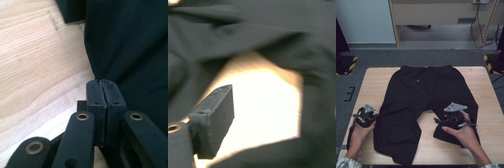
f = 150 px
For this image, determine the depth of the point at <181, 65>. Measure in centimetres. No need to be exact. -> 24
Which of these is closer to the viewer: the point at <307, 115> or the point at <243, 10>? -> point at <307, 115>
Measure the straight-line distance from the point at <209, 67> to the point at <243, 10>. Measure in centimetres. No need to be exact. -> 15
The point at <253, 10> vs the point at <186, 74>, which is nearer the lens? -> point at <186, 74>
Give me the depth of the point at <236, 141>. Measure in centimetres. No need to be exact. -> 17
distance from the point at <181, 65> to the point at <307, 115>? Measure in centimetres. No need to be exact. -> 19
Find out if the point at <209, 67> is farther than 10 cm from the camera -> yes
How far is the point at <253, 10> from the point at <186, 74>? Measure in centimetres. No need to be exact. -> 17
